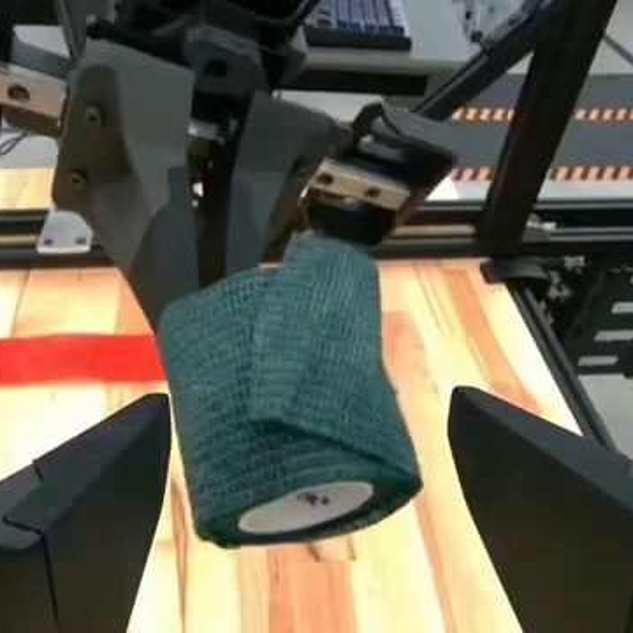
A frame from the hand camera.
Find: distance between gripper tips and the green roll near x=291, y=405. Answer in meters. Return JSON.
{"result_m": 0.005}
